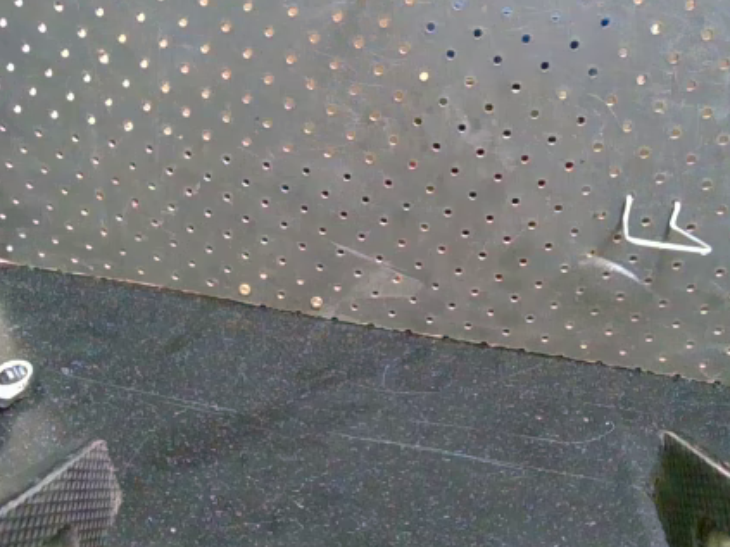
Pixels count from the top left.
To tow the hook at (x=703, y=247) farther from the wrench at (x=9, y=380), which way should the robot drag it, left or right?
[a] left [b] right
b
Measuring how far the hook at (x=703, y=247) is from the wrench at (x=9, y=380), with the tape's end hooked on the hook at (x=703, y=247), which way does the tape run across the photo: right or left?
[a] right [b] left
b
